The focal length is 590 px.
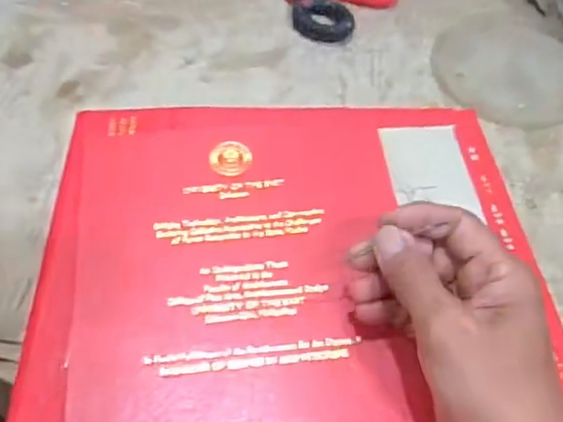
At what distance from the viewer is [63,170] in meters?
0.43

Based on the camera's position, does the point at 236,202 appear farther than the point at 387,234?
Yes

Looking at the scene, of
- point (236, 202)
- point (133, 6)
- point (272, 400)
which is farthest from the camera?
point (133, 6)

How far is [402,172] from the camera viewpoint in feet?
1.40

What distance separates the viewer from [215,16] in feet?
1.70

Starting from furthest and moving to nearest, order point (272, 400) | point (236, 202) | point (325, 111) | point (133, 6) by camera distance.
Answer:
point (133, 6) > point (325, 111) > point (236, 202) > point (272, 400)

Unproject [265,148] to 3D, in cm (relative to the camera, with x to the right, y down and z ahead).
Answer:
(-1.2, -4.5, 42.6)

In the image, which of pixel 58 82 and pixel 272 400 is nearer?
pixel 272 400

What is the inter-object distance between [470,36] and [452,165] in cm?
14.0

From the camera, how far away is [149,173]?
0.41 m

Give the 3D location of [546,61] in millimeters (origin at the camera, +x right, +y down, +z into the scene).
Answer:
(211, -119, 483)

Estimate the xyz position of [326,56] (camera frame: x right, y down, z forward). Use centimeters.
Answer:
(3.8, -12.9, 49.5)

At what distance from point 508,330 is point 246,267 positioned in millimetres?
158

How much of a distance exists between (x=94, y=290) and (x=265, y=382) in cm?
12.0

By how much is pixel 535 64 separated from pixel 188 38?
0.935 feet

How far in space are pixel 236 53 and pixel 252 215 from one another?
0.553ft

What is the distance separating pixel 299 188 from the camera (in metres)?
0.41

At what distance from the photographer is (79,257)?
37.8cm

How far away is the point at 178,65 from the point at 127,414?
0.933ft

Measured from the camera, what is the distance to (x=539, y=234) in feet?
1.32

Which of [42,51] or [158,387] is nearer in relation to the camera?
[158,387]

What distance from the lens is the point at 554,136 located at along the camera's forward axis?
0.45 m

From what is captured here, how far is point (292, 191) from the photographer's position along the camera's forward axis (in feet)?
1.34
